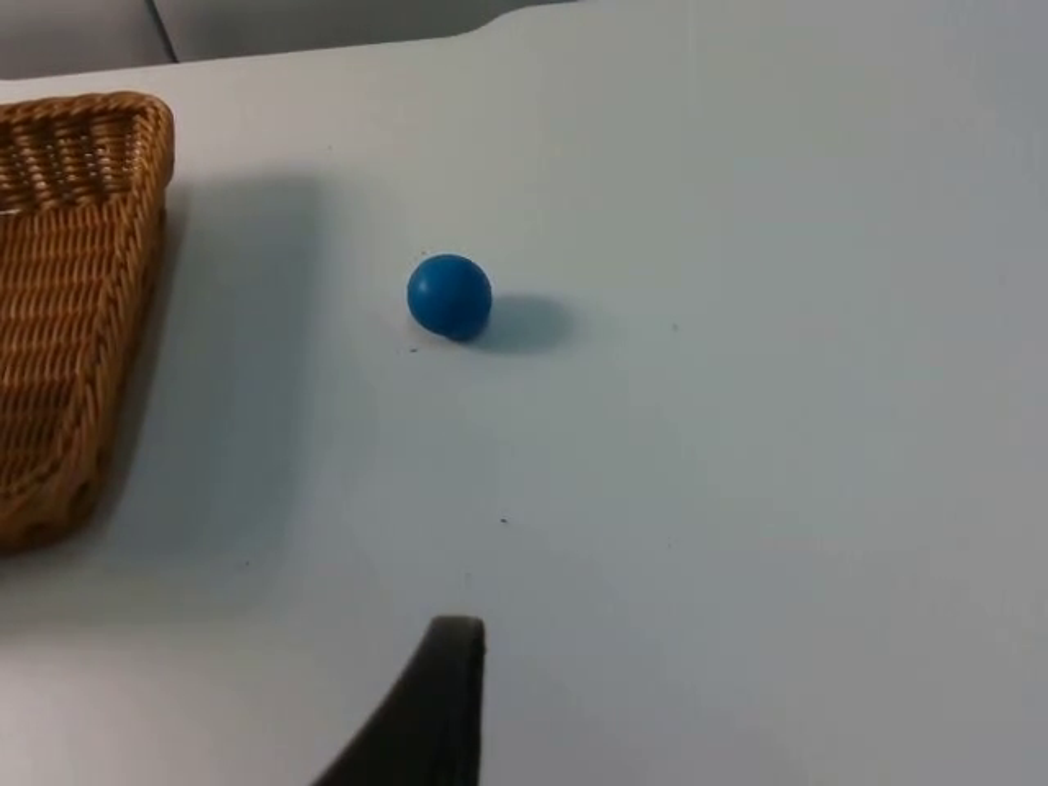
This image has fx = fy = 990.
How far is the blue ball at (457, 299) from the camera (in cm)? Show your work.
Physical span ≈ 4.4 cm
Opposite edges: (411, 276), (489, 315)
Span in the image = √((489 − 411)² + (315 − 276)²) = 87 px
Depth = focal length × physical span ÷ span in the image = 990 × 4.4 ÷ 87 = 50.1 cm
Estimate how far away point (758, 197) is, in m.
0.579
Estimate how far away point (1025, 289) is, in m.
0.512
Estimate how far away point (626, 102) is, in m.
0.653
